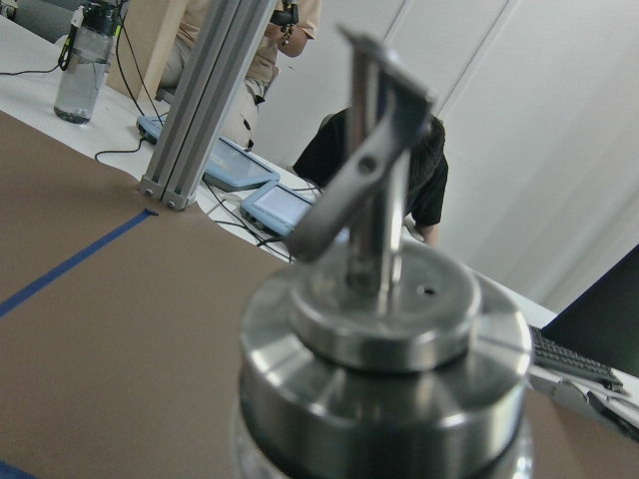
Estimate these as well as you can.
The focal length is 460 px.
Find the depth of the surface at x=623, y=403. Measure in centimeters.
100.8 cm
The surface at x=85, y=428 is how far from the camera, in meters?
0.313 m
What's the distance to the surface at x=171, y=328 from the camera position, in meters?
0.429 m
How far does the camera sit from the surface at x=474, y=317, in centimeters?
13.9 cm
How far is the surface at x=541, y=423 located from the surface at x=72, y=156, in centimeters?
70.6 cm
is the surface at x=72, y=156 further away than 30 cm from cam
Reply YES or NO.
YES
